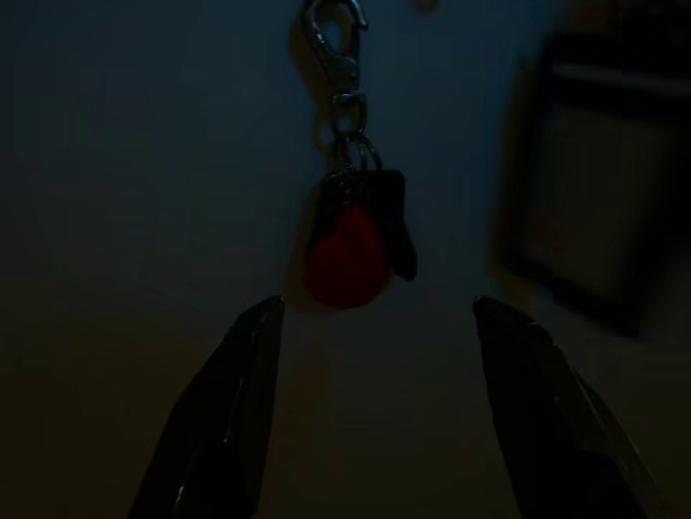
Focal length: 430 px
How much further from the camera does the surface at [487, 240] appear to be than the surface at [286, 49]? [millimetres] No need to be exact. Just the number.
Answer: 33
